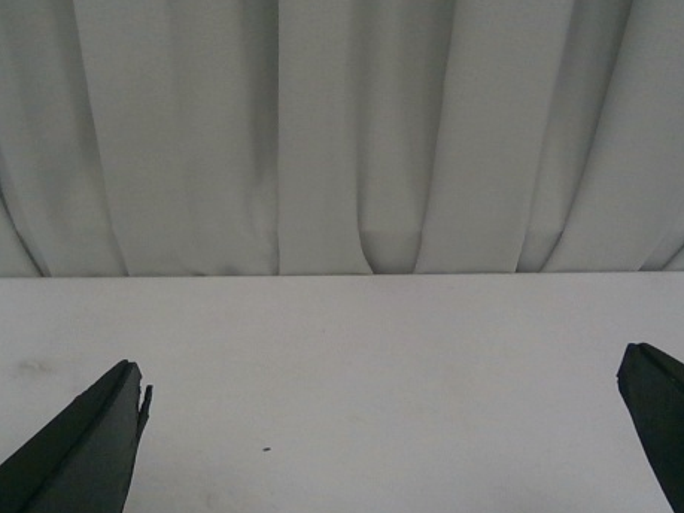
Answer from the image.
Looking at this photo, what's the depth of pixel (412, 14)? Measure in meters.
0.41 meters
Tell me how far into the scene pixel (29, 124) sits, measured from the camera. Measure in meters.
0.43 meters
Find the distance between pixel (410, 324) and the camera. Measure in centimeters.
50 centimeters
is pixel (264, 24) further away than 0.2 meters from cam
yes
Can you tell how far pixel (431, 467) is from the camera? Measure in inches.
15 inches
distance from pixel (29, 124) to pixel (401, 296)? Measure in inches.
13 inches
